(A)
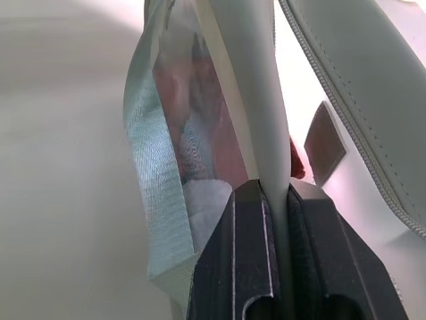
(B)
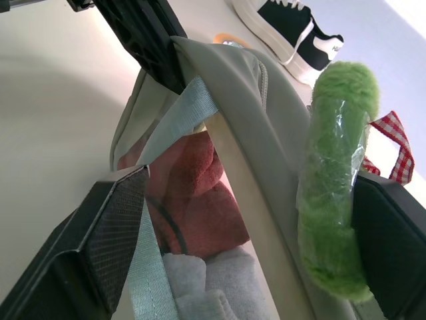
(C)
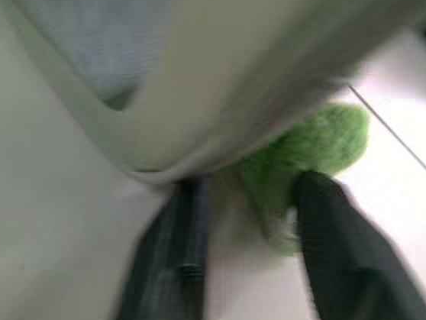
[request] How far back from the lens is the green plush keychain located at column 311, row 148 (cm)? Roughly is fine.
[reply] 9 cm
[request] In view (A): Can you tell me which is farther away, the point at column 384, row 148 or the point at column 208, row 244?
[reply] the point at column 384, row 148
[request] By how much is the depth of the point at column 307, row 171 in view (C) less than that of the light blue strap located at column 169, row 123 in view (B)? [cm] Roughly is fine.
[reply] 5 cm
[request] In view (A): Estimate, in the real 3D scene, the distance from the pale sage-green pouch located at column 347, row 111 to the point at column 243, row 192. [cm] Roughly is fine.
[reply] 5 cm
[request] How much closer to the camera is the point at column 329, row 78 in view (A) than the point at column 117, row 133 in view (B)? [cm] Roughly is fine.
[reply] 8 cm
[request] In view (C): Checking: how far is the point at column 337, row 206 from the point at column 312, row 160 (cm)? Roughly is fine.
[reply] 2 cm
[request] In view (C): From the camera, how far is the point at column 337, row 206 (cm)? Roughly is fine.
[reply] 7 cm
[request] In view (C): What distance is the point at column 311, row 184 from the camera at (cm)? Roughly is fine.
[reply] 8 cm
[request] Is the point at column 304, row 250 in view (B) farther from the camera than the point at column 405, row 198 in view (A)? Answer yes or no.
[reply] no
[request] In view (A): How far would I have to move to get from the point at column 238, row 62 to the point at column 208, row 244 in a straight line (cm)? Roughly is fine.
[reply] 5 cm
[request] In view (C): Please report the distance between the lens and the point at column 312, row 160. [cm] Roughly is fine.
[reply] 9 cm
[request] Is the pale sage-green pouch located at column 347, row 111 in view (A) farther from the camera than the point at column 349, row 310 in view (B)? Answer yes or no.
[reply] yes
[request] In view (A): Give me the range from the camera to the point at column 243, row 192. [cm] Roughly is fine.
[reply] 8 cm
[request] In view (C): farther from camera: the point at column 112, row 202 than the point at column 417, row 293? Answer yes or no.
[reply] yes
